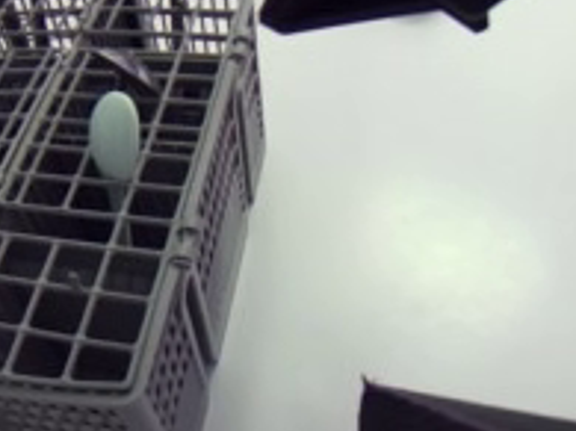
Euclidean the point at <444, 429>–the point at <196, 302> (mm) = 184
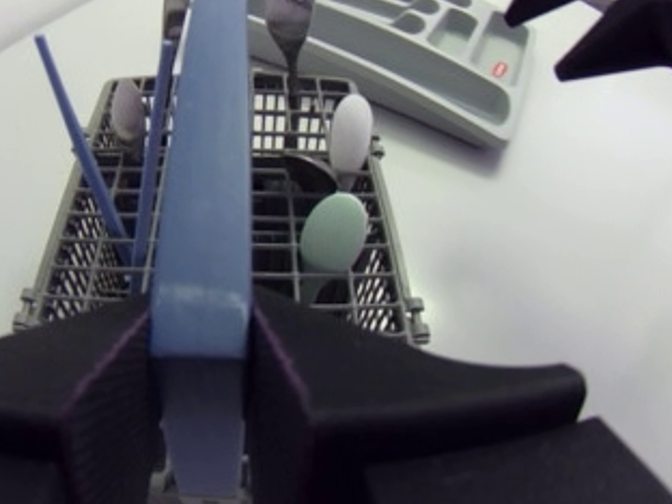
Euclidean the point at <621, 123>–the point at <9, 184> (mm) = 665
